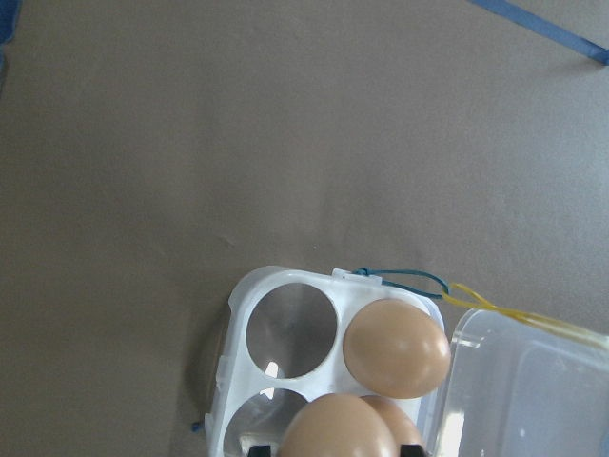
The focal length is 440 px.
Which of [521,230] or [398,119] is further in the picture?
[521,230]

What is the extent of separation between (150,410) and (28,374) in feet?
0.178

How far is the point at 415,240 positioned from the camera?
251 mm

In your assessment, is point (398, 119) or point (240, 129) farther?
point (398, 119)

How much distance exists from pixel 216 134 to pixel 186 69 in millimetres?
32

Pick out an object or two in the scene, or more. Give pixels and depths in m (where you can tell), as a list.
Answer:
- egg [335,428]: 0.153 m
- clear lid [520,381]
- yellowish cord [514,313]

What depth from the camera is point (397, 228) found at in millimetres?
246

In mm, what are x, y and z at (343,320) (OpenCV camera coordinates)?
(17, 41, 203)

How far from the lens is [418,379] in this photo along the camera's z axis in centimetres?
18.8

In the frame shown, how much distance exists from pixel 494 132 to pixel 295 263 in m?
0.147

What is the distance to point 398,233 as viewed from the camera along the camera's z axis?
24.7 cm

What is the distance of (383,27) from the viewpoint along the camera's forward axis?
0.782 ft

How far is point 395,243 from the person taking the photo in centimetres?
24.6

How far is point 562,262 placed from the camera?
29.1cm

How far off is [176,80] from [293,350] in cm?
14.2

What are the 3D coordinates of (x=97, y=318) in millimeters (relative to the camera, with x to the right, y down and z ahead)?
(-92, 39, 195)

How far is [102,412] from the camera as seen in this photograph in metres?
0.198

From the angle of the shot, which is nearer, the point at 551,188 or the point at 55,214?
the point at 55,214
